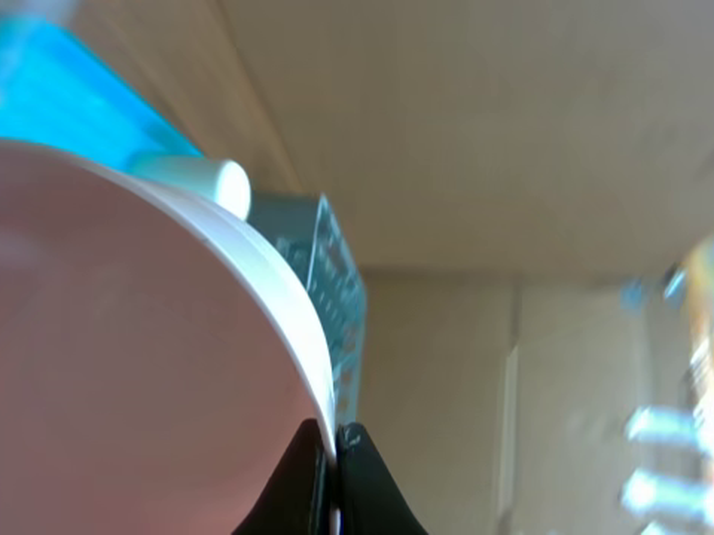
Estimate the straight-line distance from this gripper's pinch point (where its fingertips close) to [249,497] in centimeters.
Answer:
4.2

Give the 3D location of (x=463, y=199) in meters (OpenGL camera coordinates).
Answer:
(0.196, 0.126, -0.911)

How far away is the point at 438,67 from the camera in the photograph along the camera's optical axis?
598 millimetres

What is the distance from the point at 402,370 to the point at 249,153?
76.7cm

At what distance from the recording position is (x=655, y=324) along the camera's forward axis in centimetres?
117.4

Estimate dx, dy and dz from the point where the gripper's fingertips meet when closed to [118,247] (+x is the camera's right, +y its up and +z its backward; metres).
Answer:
(-0.048, 0.039, -0.012)

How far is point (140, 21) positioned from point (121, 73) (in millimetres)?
57

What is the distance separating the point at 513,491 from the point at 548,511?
81 mm

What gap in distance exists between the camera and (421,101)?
2.168 ft

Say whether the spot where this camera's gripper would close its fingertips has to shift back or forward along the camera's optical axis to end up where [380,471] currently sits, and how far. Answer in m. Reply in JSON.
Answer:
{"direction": "back", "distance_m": 0.025}

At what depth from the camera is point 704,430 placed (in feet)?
3.494

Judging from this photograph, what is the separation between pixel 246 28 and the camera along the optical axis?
0.567 meters

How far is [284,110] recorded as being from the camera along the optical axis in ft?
2.330

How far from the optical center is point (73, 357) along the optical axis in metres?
0.116

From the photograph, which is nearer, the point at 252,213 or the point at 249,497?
the point at 249,497

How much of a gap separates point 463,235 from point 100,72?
0.841 meters

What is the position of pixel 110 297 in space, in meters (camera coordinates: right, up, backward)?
(-0.059, -0.007, -0.113)

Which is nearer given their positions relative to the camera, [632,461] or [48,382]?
[48,382]

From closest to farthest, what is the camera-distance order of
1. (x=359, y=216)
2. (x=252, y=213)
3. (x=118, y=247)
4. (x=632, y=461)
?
1. (x=118, y=247)
2. (x=252, y=213)
3. (x=359, y=216)
4. (x=632, y=461)

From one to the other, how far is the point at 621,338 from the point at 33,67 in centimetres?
125.5

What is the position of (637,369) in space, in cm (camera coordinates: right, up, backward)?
(65.3, -23.8, -115.4)

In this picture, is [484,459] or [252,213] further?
[484,459]

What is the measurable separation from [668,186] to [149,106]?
78.6cm

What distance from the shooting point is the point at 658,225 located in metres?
0.930

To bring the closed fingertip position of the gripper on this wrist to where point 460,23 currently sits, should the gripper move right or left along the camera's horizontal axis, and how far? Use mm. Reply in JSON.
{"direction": "right", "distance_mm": 118}

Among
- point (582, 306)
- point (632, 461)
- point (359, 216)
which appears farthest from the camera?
point (582, 306)

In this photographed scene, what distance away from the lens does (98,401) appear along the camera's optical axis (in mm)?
120
